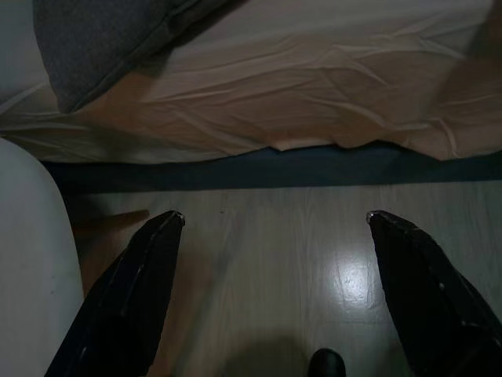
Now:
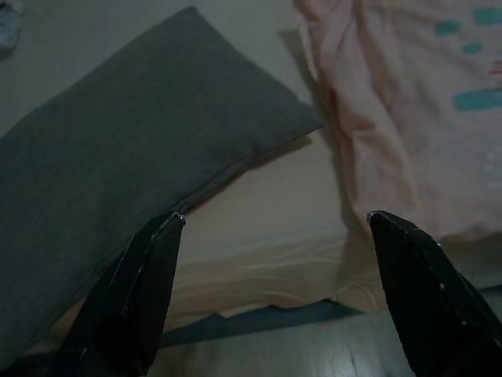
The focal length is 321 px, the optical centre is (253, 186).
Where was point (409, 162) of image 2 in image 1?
out of view
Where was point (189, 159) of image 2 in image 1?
out of view
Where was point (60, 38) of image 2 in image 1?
out of view
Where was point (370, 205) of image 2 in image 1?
out of view
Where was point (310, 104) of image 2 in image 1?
out of view
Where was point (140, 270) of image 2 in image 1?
on the gripper
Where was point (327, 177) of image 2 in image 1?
out of view
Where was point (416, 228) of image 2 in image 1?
on the gripper
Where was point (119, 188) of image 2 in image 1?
out of view
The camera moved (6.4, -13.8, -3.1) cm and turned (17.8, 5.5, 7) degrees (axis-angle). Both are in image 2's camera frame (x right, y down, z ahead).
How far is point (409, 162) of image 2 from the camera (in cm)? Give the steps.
Match in image 1: out of view, so can't triangulate
Estimated depth ≈ 32.2 cm
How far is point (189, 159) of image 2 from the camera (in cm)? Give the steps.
Match in image 1: out of view, so can't triangulate
Estimated depth ≈ 36.5 cm
